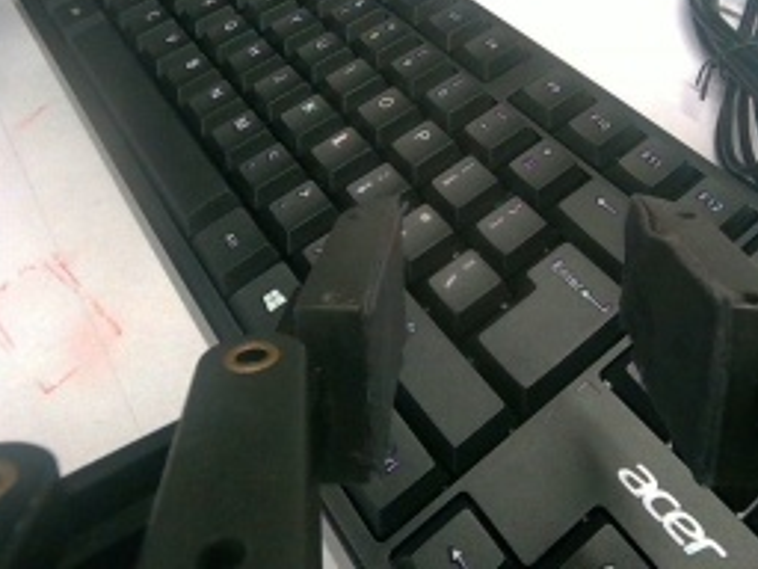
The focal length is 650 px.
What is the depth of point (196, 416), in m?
0.061
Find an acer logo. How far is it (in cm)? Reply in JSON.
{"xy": [682, 528], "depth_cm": 12.2}
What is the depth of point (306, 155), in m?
0.187
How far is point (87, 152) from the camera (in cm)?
22.2
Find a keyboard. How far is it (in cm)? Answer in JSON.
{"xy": [300, 84], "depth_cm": 20.2}
